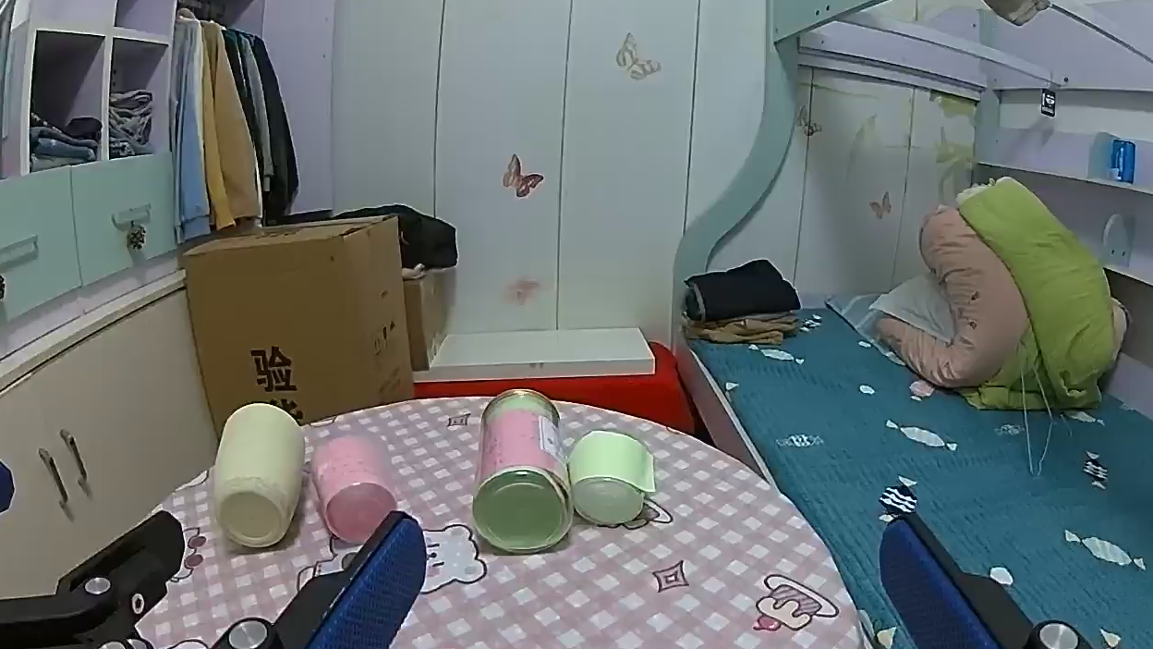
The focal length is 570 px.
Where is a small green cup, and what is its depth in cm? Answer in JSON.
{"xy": [610, 476], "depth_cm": 39.3}
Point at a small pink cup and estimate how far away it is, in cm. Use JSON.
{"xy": [354, 488], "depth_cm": 35.1}
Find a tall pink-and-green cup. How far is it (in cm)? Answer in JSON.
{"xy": [522, 483], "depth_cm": 35.9}
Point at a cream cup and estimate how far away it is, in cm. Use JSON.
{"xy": [257, 488], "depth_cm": 32.4}
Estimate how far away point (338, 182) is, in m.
1.55
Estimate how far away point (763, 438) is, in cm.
113.5
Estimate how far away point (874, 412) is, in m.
1.25
